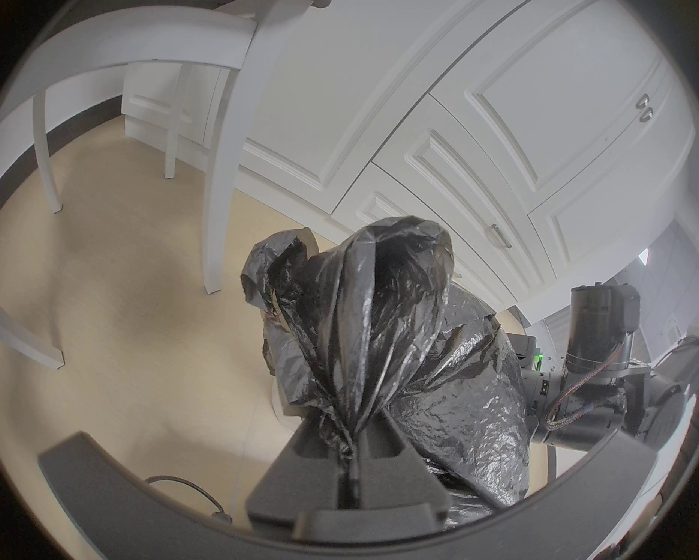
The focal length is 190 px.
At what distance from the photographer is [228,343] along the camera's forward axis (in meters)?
0.297

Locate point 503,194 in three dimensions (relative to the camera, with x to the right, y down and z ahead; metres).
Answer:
(0.373, -0.208, 0.373)

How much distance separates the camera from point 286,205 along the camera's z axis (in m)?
0.507

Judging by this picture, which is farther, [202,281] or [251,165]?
[251,165]

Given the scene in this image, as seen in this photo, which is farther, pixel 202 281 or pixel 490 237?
pixel 490 237

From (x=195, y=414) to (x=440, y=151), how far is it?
0.650m

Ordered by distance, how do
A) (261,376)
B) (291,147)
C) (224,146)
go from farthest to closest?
(291,147) > (261,376) > (224,146)

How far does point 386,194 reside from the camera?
44.0 cm

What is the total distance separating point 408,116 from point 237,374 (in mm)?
566

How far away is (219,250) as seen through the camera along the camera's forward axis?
0.803ft

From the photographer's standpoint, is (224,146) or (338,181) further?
(338,181)

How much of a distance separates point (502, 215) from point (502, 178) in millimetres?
103

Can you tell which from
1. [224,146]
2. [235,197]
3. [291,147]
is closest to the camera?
[224,146]

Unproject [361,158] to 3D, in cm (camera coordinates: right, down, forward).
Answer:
(2.6, -26.5, 38.5)

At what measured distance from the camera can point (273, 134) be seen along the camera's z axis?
35.5 cm

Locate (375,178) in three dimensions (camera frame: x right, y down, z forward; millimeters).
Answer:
(60, -233, 413)

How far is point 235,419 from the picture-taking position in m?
0.238

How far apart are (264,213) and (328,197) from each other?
0.611 ft

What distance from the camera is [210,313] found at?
11.94 inches

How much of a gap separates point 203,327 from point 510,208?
72.7 centimetres

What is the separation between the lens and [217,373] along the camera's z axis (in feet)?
0.859

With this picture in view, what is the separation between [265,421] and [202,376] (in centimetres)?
12.8

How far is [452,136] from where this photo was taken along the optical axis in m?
0.311
